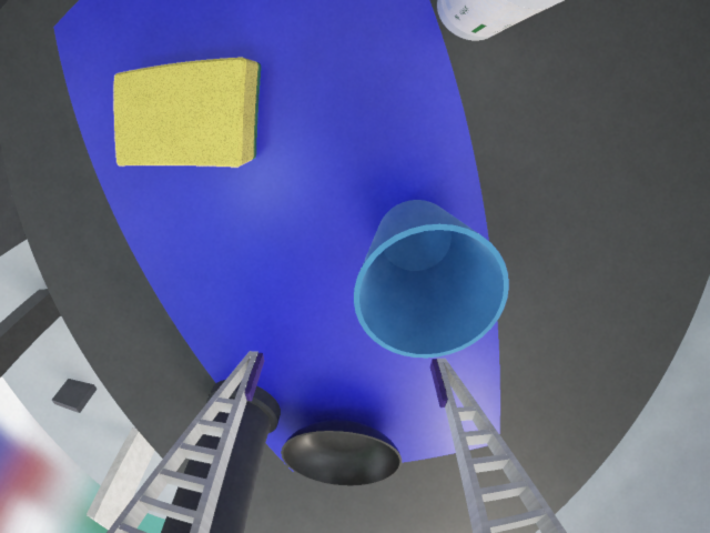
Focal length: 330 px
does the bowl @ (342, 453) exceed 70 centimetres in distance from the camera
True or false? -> false
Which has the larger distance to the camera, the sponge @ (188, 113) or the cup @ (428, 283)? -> the cup
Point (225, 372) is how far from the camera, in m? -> about 0.335 metres
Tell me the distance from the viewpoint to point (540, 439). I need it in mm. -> about 381 millimetres
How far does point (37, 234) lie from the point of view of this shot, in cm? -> about 26.8 centimetres
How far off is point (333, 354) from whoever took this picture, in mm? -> about 310 millimetres
